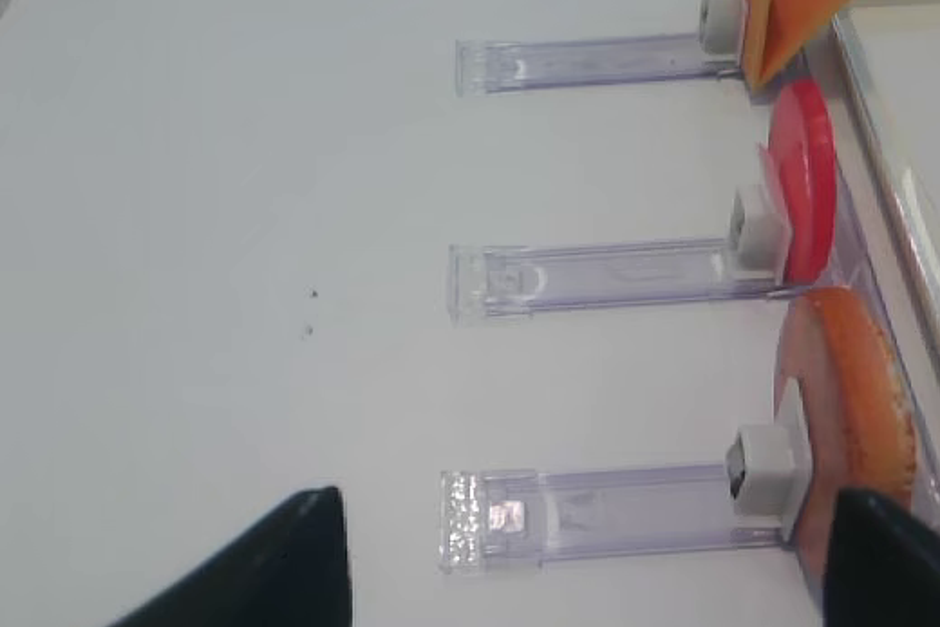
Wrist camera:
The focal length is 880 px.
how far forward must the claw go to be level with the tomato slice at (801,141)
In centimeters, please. 23.5 cm
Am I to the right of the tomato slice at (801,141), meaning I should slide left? Nope
